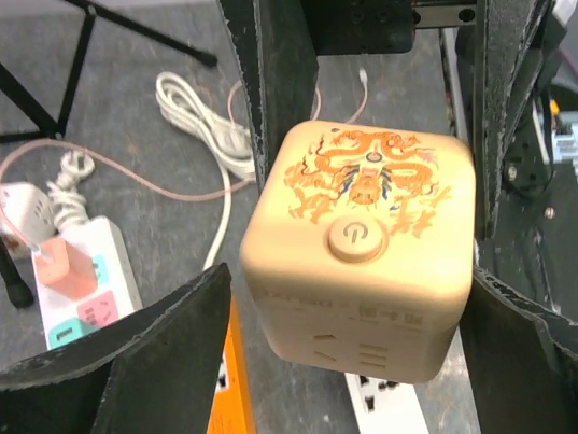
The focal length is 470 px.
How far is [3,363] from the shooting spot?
46.6 cm

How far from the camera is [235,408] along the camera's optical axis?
1.211 feet

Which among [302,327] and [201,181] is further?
[201,181]

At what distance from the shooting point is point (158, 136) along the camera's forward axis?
0.575 metres

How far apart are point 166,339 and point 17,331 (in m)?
0.455

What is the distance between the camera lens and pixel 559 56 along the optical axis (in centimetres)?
37.4

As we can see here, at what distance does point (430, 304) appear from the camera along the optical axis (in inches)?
3.99

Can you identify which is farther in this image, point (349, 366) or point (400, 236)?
point (349, 366)

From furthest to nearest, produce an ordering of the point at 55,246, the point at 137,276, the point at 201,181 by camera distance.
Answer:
the point at 201,181
the point at 137,276
the point at 55,246

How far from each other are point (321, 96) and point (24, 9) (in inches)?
21.41

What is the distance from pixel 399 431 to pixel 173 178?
35.3 cm

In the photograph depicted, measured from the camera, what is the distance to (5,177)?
1.932ft

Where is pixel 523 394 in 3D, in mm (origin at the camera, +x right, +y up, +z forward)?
(46, -35, 86)

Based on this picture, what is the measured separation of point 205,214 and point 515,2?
423 mm

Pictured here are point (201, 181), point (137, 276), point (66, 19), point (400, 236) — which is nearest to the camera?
point (400, 236)

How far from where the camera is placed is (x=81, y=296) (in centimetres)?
44.5

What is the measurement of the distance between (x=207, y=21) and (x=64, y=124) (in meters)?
0.243

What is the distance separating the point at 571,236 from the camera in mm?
403

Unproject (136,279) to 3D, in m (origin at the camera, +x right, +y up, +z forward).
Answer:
(-0.148, -0.062, 0.482)

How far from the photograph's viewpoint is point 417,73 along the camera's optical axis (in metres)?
0.547

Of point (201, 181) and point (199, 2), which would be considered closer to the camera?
point (201, 181)

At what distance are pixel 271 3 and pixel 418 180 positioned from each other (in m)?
0.068

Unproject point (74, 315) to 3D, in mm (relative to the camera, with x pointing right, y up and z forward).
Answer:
(-188, -87, 441)
